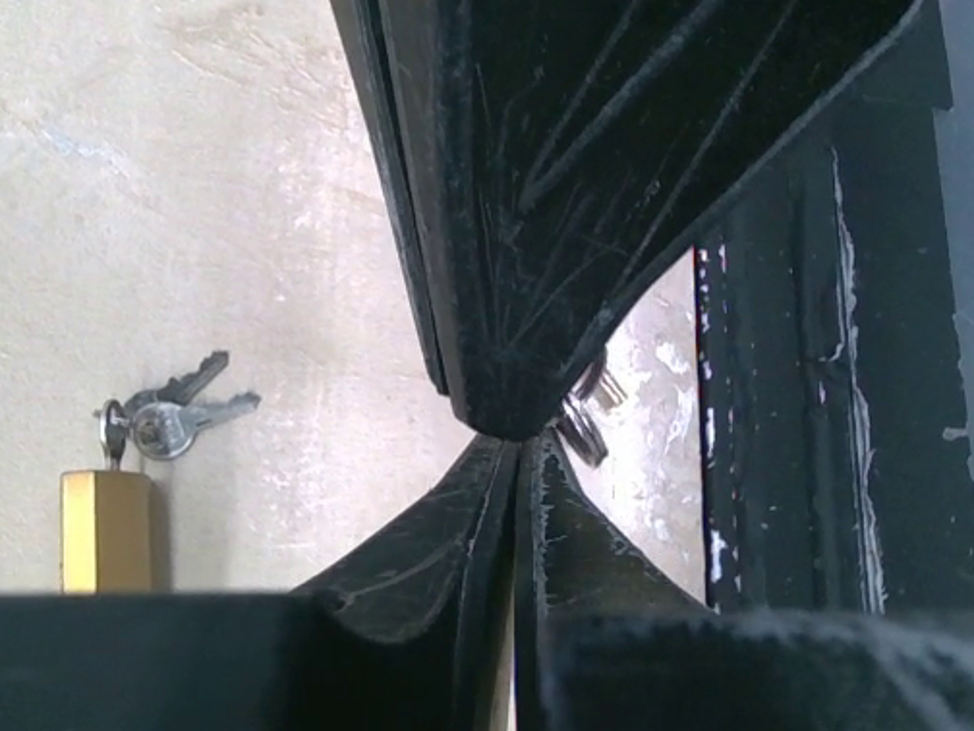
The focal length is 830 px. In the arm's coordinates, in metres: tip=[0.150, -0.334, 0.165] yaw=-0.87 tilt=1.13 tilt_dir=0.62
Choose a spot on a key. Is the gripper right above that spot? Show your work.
Key: pixel (186, 385)
Going straight down, the gripper lands at: (520, 441)
Error right in the picture ≈ -0.094 m
Error up in the picture ≈ 0.034 m
Picture right, in the arm's axes = (cos(yaw), sin(yaw)) = (cos(-0.87), sin(-0.87)) = (0.645, -0.764)
Picture up, in the arm's axes = (-sin(yaw), cos(yaw)) = (0.764, 0.645)
Move = error right · picture right + error up · picture up = -0.094 · (0.645, -0.764) + 0.034 · (0.764, 0.645) = (-0.035, 0.094) m
New position = tip + move = (0.150, -0.334) + (-0.035, 0.094) = (0.115, -0.240) m
Distance to move = √((-0.035)² + 0.094²) = 0.100 m
Lined up (within 0.02 m)? 0.100 ≥ 0.02, so no
